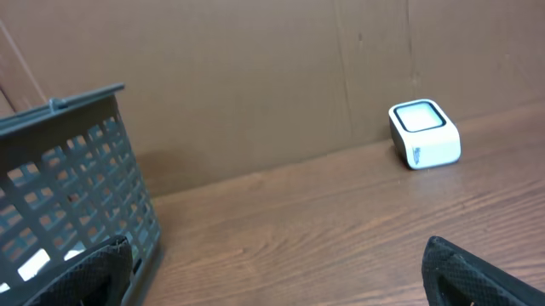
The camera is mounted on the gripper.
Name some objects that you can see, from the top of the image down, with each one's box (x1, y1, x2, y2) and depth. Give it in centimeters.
gray plastic basket: [0, 84, 160, 304], 28.0 cm
white cube device: [388, 99, 461, 169], 47.4 cm

